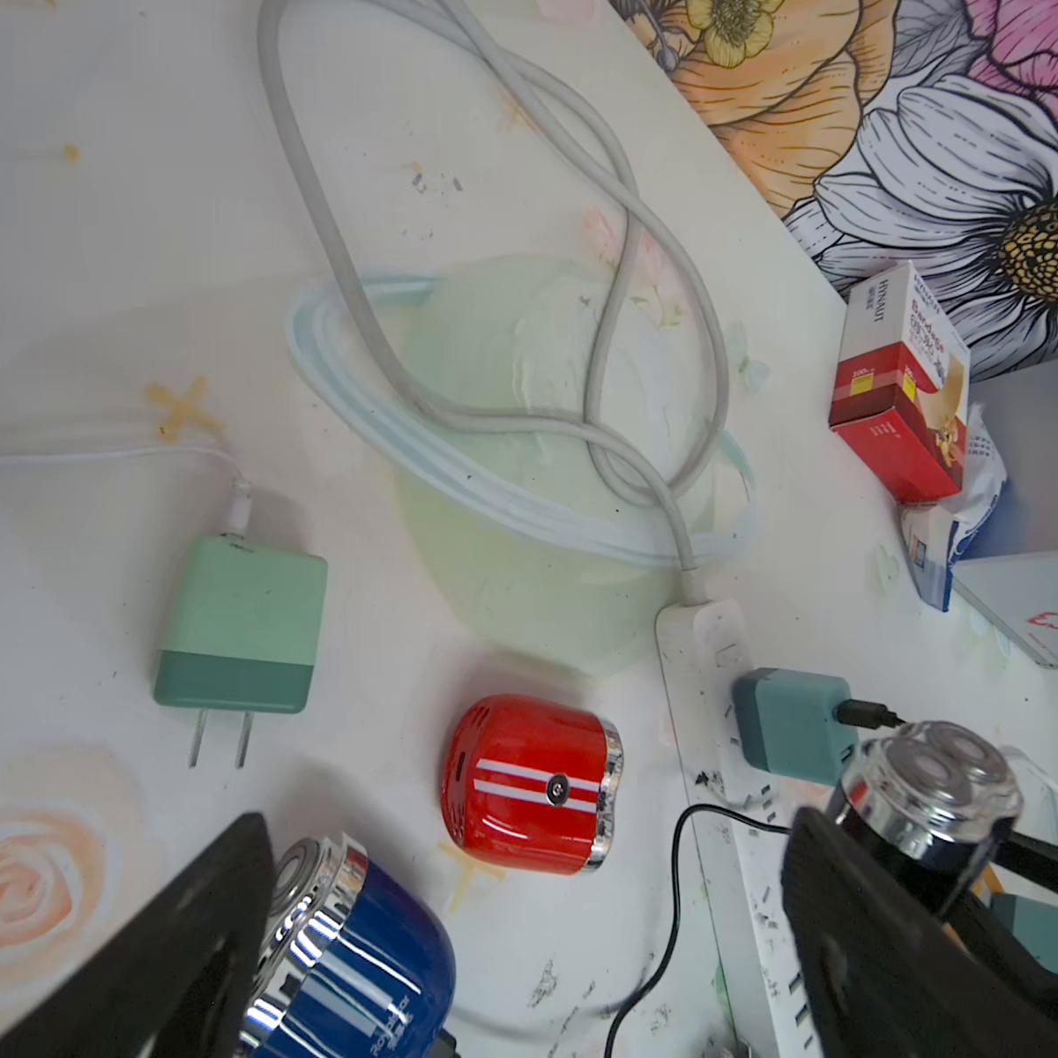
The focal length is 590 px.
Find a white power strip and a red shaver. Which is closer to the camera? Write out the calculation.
White power strip: at (706, 640), depth ≈ 28.6 cm
Red shaver: at (532, 789), depth ≈ 21.2 cm
Depths: 21.2 < 28.6
Closer: red shaver
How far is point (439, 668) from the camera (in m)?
0.234
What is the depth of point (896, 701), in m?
0.430
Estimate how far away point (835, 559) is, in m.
0.409
